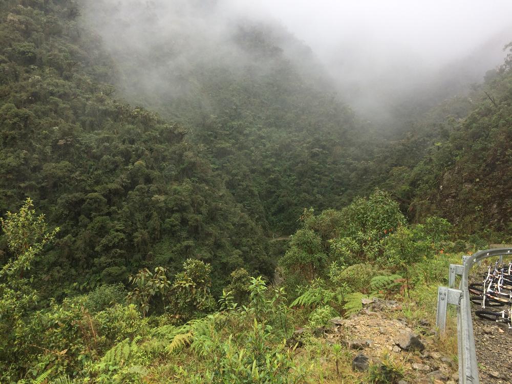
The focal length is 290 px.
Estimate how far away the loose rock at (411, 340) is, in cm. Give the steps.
Opposite edges: (394, 341), (421, 341)
Real span ≈ 30.8 cm
Span in the image = 421 − 394 = 27 px
Depth = focal length × real span ÷ span in the image = 290 × 30.8 ÷ 27 = 330.8 cm
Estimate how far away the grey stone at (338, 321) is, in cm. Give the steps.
Opposite edges: (329, 320), (345, 323)
Real span ≈ 22.4 cm
Span in the image = √((345 − 329)² + (323 − 320)²) = 16 px
Depth = focal length × real span ÷ span in the image = 290 × 22.4 ÷ 16 = 406.0 cm
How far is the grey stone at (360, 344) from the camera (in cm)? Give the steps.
Opposite edges: (348, 344), (370, 344)
Real span ≈ 26.0 cm
Span in the image = 370 − 348 = 22 px
Depth = focal length × real span ÷ span in the image = 290 × 26.0 ÷ 22 = 342.7 cm
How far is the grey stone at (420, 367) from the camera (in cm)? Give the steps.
Opposite edges: (411, 365), (430, 368)
Real span ≈ 19.0 cm
Span in the image = √((430 − 411)² + (368 − 365)²) = 19 px
Depth = focal length × real span ÷ span in the image = 290 × 19.0 ÷ 19 = 290.0 cm
